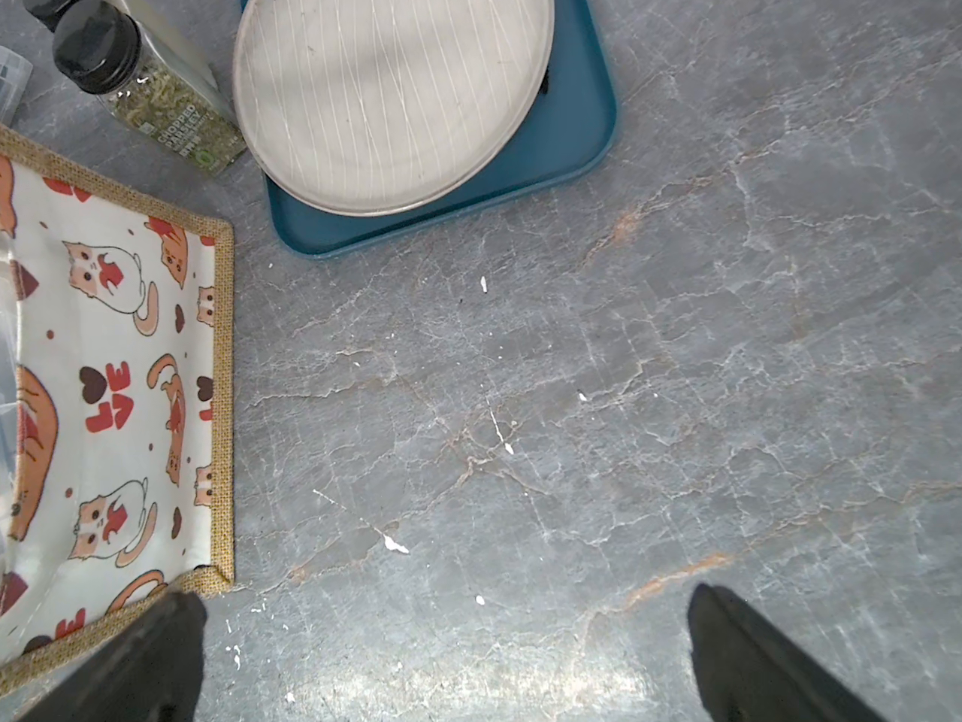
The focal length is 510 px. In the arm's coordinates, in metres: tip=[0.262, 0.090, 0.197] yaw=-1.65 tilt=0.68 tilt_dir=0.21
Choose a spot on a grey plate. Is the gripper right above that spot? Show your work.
Grey plate: at (396, 40)
Where the gripper would land: (527, 492)
Offset right in the image ≈ -0.074 m
Offset up in the image ≈ 0.256 m
Image right, in the arm's axes = (cos(yaw), sin(yaw)) = (cos(-1.65), sin(-1.65)) = (-0.079, -0.997)
Image up, in the arm's axes = (-sin(yaw), cos(yaw)) = (0.997, -0.079)
Move = offset right * image right + offset up * image up = -0.074 * (-0.079, -0.997) + 0.256 * (0.997, -0.079) = (0.261, 0.054) m
Goal = tip + move = (0.262, 0.090) + (0.261, 0.054) = (0.523, 0.144) m
Length of the move = sqrt(0.261^2 + 0.054^2) = 0.267 m
Lined up (within 0.02 m)? 0.267 >= 0.02, so no
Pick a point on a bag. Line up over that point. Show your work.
Bag: at (115, 361)
Where the gripper would land: (527, 492)
Offset right in the image ≈ -0.181 m
Offset up in the image ≈ 0.060 m
Image right, in the arm's axes = (cos(yaw), sin(yaw)) = (cos(-1.65), sin(-1.65)) = (-0.079, -0.997)
Image up, in the arm's axes = (-sin(yaw), cos(yaw)) = (0.997, -0.079)
Move = offset right * image right + offset up * image up = -0.181 * (-0.079, -0.997) + 0.060 * (0.997, -0.079) = (0.074, 0.176) m
Goal = tip + move = (0.262, 0.090) + (0.074, 0.176) = (0.336, 0.266) m
Length of the move = sqrt(0.074^2 + 0.176^2) = 0.191 m
Lined up already (within 0.02 m)? 0.191 >= 0.02, so no
